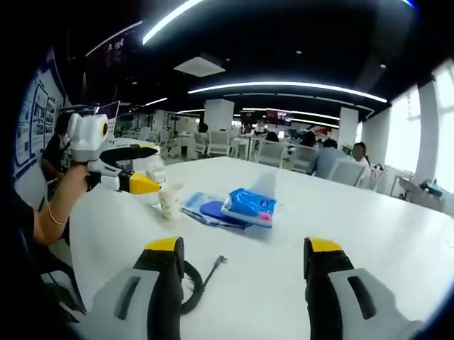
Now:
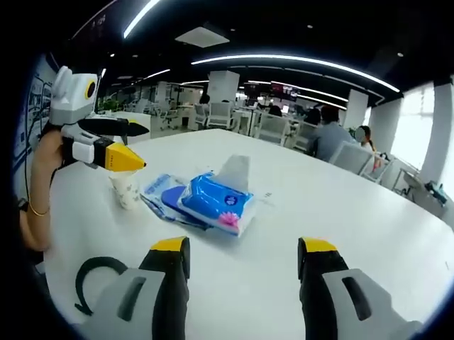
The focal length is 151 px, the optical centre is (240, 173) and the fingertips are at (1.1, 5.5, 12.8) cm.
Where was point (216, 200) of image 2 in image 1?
[254, 204]
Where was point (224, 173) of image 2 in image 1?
[258, 185]
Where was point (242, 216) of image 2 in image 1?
[273, 214]
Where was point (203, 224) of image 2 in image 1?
[243, 224]
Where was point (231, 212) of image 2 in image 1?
[266, 211]
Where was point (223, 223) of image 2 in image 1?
[262, 218]
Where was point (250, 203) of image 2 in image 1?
[276, 206]
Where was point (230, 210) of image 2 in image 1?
[265, 209]
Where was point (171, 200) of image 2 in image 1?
[211, 210]
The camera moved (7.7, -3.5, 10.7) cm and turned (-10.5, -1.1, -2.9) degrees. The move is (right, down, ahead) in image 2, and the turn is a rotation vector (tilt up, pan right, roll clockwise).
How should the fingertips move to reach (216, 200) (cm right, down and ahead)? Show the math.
Match in image 1: (254, 204)
Lens distortion: small
With the camera's turn undone = (254, 204) rotated by (10.5, 1.1, 2.9) degrees = (256, 177)
Parallax in x = 256 - 216 = 40 px
Pixels from centre = 256 - 240 = 16 px
Depth = (focal length · move right - pixels from centre · move ahead) / parallax = (151 · 7.7 - 16 · 10.7) / 40 = (1162.7 - 171.2) / 40 = 991.5 / 40 = 24.8 cm
Right of the camera ≈ -4.1 cm
Down from the camera ≈ 4.6 cm
Offset = (right, down, depth) - fingertips = (-4.1, 4.6, 24.8) - (1.1, 5.5, 12.8) = (-5.2, -0.9, 12.0) cm
Would the fingertips close on that exact spot? no
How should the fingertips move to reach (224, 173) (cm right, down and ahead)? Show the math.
Match in image 1: (258, 185)
Lens distortion: small
With the camera's turn undone = (258, 185) rotated by (10.5, 1.1, 2.9) degrees = (261, 158)
Parallax in x = 261 - 224 = 37 px
Pixels from centre = 261 - 240 = 21 px
Depth = (focal length · move right - pixels from centre · move ahead) / parallax = (151 · 7.7 - 21 · 10.7) / 37 = (1162.7 - 224.7) / 37 = 938 / 37 = 25.4 cm
Right of the camera = (x - centre x) · depth / focal length = (224 - 240) · 25.4 / 151 = -2.7 cm
Down from the camera = (y - centre y) · depth / focal length = (173 - 173) · 25.4 / 151 = 0.0 cm
Offset = (right, down, depth) - fingertips = (-2.7, 0.0, 25.4) - (1.1, 5.5, 12.8) = (-3.8, -5.5, 12.6) cm
Would the fingertips close on that exact spot? no
